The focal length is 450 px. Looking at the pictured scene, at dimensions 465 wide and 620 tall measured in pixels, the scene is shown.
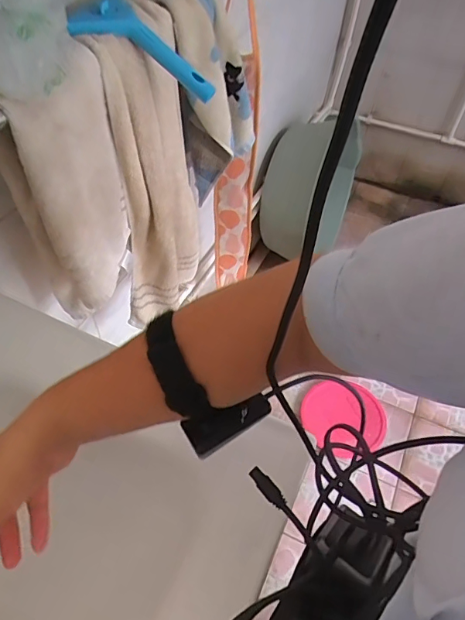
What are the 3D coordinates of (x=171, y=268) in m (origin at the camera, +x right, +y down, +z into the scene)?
(-0.099, -0.066, 0.725)

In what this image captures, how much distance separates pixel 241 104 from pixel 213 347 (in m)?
0.518

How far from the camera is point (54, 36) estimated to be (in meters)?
0.420

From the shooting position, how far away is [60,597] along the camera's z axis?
0.396 metres

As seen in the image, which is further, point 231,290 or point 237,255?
point 237,255

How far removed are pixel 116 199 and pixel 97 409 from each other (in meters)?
0.336

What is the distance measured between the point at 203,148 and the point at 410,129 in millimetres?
1385

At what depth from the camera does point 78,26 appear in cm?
47.5

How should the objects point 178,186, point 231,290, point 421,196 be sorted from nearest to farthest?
point 231,290, point 178,186, point 421,196

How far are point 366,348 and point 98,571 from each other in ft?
1.095

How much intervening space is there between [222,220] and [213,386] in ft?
2.522

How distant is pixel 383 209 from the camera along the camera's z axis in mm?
1937

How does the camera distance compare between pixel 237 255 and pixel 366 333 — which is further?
pixel 237 255

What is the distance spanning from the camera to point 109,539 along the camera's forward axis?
16.58 inches

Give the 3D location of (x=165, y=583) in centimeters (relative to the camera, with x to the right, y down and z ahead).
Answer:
(-6.1, 25.0, 41.3)

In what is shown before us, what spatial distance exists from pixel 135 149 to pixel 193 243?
258mm

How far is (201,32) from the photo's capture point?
0.571 metres

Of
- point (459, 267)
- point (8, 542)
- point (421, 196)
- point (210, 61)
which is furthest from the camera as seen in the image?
point (421, 196)

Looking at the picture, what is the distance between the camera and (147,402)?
320 mm

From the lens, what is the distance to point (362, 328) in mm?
245

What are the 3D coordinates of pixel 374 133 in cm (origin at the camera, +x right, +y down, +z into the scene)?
(57.9, -71.7, 182.3)

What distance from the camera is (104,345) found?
495mm

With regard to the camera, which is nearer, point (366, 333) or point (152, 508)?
point (366, 333)
